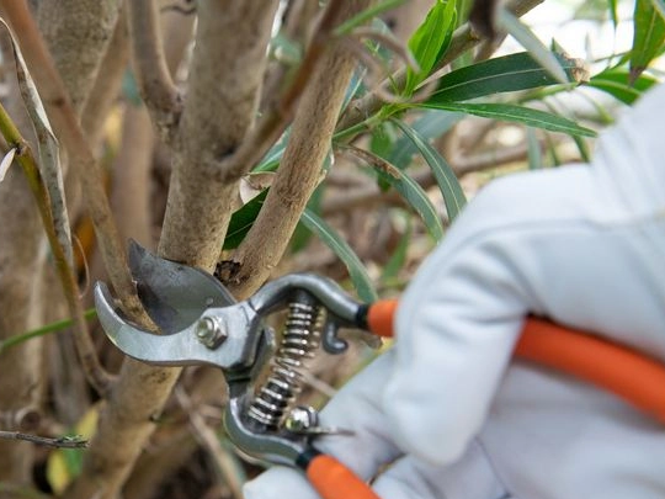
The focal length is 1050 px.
[request] From where this photo was taken, how far away is the coil spring at (288, 362)?
a: 66 cm
b: 32 cm
[reply] b
[request] Verify: the metal blade at (174, 290) has smaller depth from the camera than point (557, 318).
a: No
b: Yes
[reply] a
[request] From the camera, how far is the green leaf at (516, 116)?
a: 37 cm
b: 19 cm
[reply] a
[request] Work out how far the shear jaw at (191, 341) is from the camera's viewpoint.
a: 9 cm
b: 65 cm
c: 34 cm
d: 17 cm
[reply] c
[request] Less than 20 cm from the camera: is that where point (307, 312) is?
a: No
b: Yes
[reply] a
[request] What depth does the camera see point (655, 187) at?
a: 27 cm
b: 51 cm
[reply] a
[request] Estimate the real-world distance between the coil spring at (288, 362) and the shear jaw at (191, 341).
a: 5 cm
b: 3 cm
c: 9 cm
[reply] b
